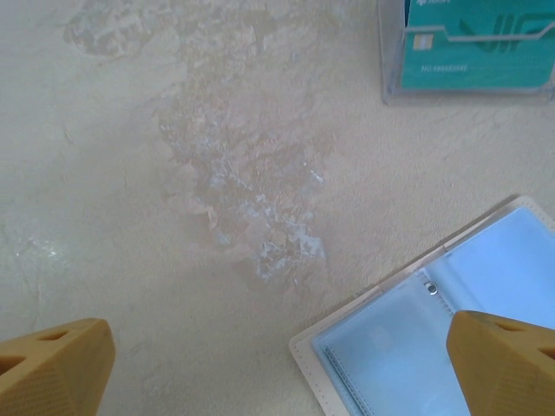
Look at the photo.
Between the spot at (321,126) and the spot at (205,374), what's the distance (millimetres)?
165 millimeters
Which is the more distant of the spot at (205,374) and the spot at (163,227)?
the spot at (163,227)
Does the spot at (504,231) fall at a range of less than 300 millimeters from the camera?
yes
